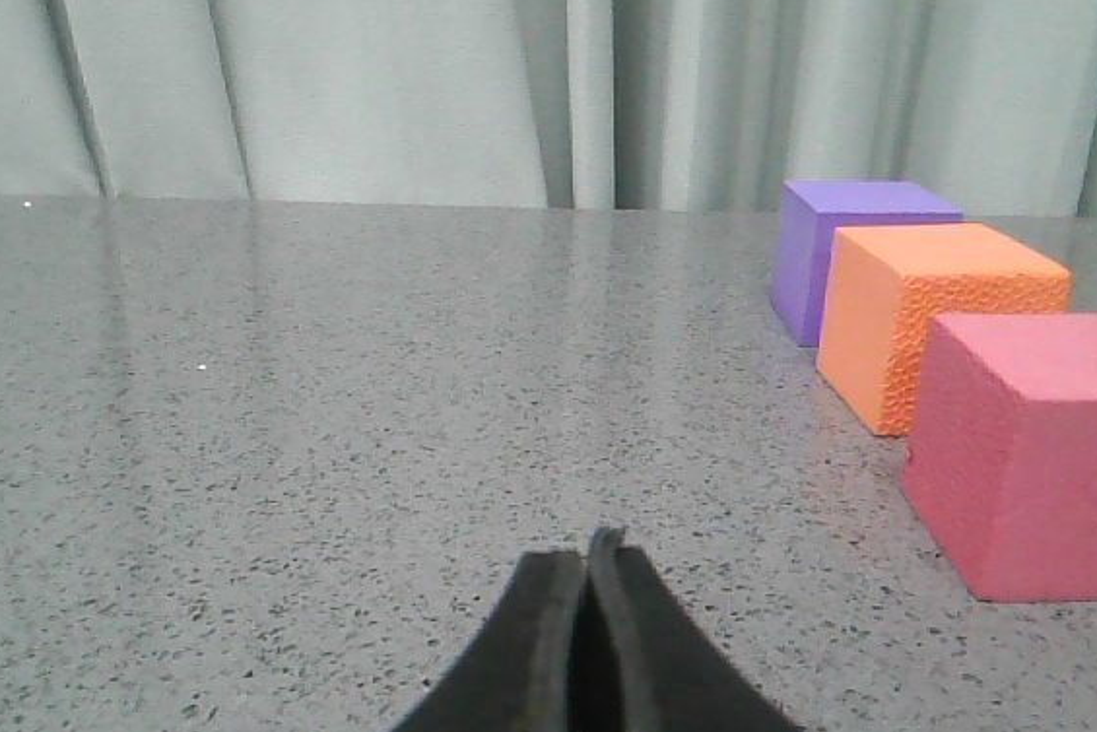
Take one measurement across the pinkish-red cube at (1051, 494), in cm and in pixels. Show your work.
Actual size ≈ 8.0 cm
Endpoints: (1051, 315), (1051, 598)
Apparent size = 598 - 315 = 283 px
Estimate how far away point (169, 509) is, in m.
0.285
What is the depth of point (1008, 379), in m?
0.236
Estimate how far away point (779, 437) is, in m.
0.335
